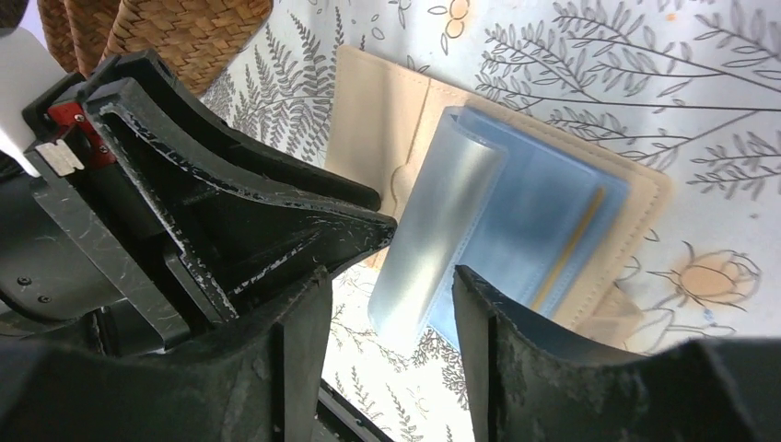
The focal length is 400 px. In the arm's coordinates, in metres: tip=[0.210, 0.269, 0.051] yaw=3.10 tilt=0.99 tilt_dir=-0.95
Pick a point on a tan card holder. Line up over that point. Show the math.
Tan card holder: at (391, 101)
Spot straight below the gripper: (414, 267)
Error right in the picture ≈ -0.039 m
Error up in the picture ≈ 0.071 m
Picture right, in the arm's axes = (cos(yaw), sin(yaw)) = (cos(3.10), sin(3.10)) = (-0.999, 0.042)
Picture up, in the arm's axes = (-sin(yaw), cos(yaw)) = (-0.042, -0.999)
Move = error right × picture right + error up × picture up = -0.039 × (-0.999, 0.042) + 0.071 × (-0.042, -0.999) = (0.036, -0.073) m
Goal = tip + move = (0.210, 0.269) + (0.036, -0.073) = (0.246, 0.196) m
Distance to move = √(0.036² + (-0.073)²) = 0.081 m
Lined up already (within 0.02 m)? 0.081 ≥ 0.02, so no
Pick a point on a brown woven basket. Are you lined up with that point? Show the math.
Brown woven basket: at (196, 31)
Spot straight below the gripper: (414, 267)
Error right in the picture ≈ -0.176 m
Error up in the picture ≈ 0.126 m
Picture right, in the arm's axes = (cos(yaw), sin(yaw)) = (cos(3.10), sin(3.10)) = (-0.999, 0.042)
Picture up, in the arm's axes = (-sin(yaw), cos(yaw)) = (-0.042, -0.999)
Move = error right × picture right + error up × picture up = -0.176 × (-0.999, 0.042) + 0.126 × (-0.042, -0.999) = (0.171, -0.133) m
Goal = tip + move = (0.210, 0.269) + (0.171, -0.133) = (0.381, 0.136) m
Distance to move = √(0.171² + (-0.133)²) = 0.217 m
Lined up (within 0.02 m)? 0.217 ≥ 0.02, so no
